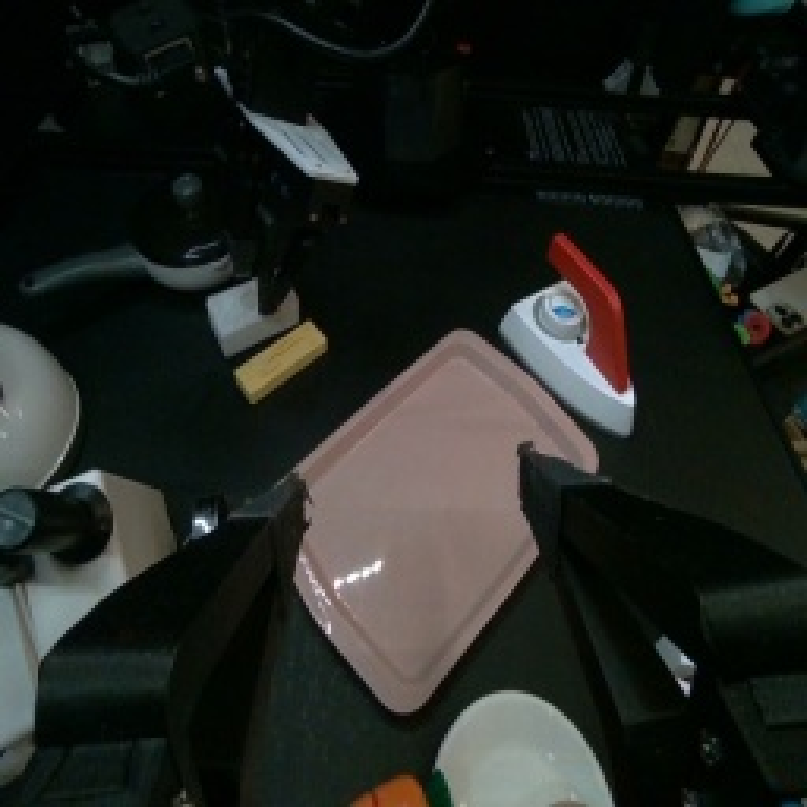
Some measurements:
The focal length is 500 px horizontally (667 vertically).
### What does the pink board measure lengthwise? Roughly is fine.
22 centimetres

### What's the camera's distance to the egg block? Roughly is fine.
42 centimetres

